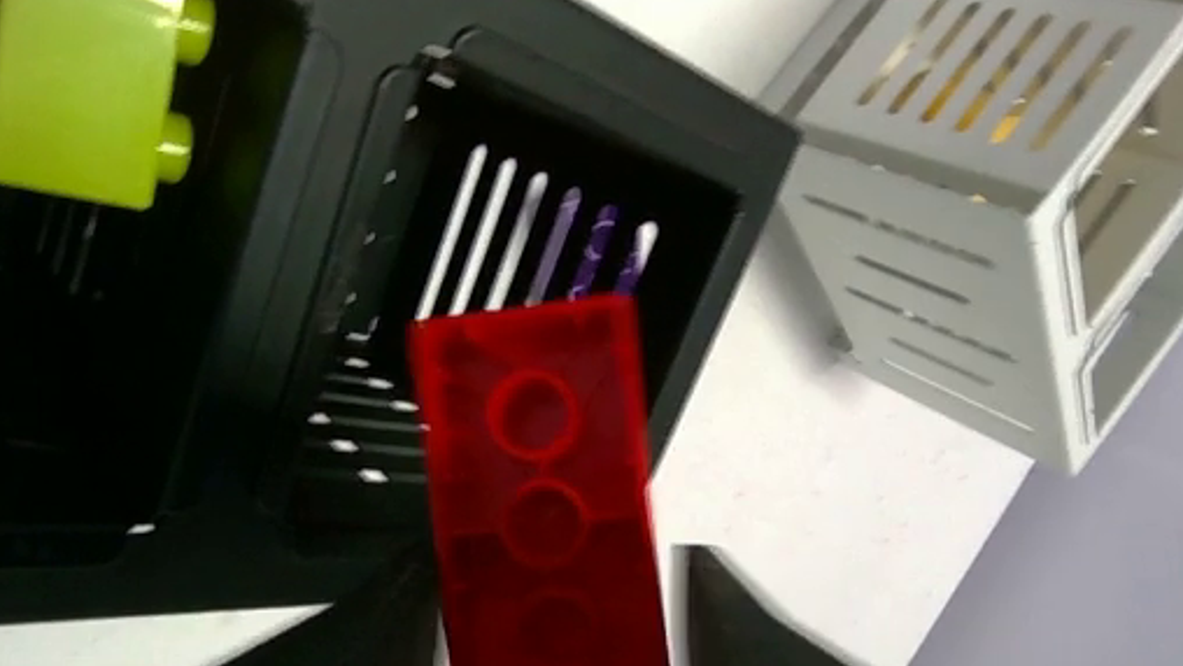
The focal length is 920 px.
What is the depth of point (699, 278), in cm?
18.3
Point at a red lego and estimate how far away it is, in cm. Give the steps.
Location: (529, 392)
Edges: (433, 538), (646, 510)
Size in pixels = √((646 - 433)² + (538 - 510)²) = 215 px
True size ≈ 3.0 cm
Distance = focal length · true size / size in pixels = 920 · 3.0 / 215 = 12.8 cm
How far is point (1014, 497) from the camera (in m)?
0.82
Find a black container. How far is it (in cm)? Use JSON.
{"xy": [157, 401], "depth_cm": 13.1}
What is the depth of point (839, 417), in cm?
51.4
